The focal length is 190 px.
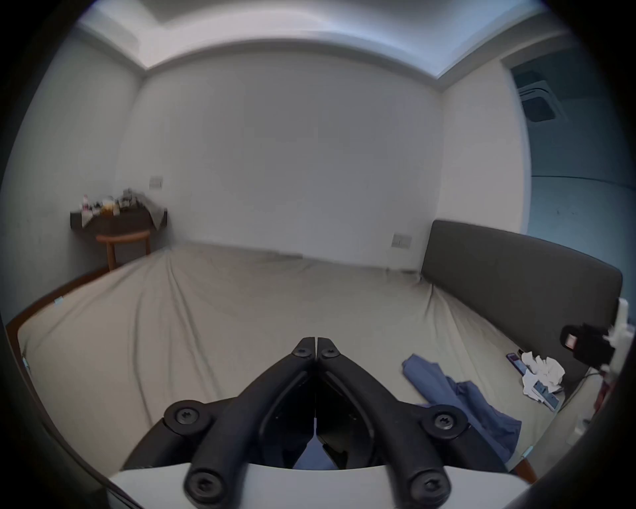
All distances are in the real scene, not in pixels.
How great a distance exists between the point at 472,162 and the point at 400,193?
0.65 meters

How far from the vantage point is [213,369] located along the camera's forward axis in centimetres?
33.7

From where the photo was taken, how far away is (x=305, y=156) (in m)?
1.27

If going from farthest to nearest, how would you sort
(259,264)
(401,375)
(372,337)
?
(259,264) → (372,337) → (401,375)

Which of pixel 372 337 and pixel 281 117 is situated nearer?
pixel 372 337

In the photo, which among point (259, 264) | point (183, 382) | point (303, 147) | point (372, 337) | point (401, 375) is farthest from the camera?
point (303, 147)

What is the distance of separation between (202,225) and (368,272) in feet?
4.41

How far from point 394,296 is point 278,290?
60.8 centimetres

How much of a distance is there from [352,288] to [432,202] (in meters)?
1.10

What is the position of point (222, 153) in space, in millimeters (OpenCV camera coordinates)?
(-748, -792, 1210)

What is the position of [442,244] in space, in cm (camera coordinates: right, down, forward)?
(94.2, -8.8, 123.9)

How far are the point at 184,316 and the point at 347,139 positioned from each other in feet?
4.83

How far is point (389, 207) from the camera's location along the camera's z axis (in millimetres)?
1390

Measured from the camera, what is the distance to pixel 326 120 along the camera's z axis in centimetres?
120.8

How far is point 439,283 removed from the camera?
3.975ft

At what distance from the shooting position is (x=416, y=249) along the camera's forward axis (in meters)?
1.49

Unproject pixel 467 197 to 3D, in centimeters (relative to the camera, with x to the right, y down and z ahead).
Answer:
(107.4, -41.5, 104.1)

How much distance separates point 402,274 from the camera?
4.690 ft

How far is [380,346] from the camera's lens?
1.746ft

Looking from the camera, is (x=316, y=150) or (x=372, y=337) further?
(x=316, y=150)

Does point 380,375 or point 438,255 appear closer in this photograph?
point 380,375

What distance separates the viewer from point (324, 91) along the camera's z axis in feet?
3.76

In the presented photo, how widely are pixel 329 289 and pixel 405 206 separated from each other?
98.5cm
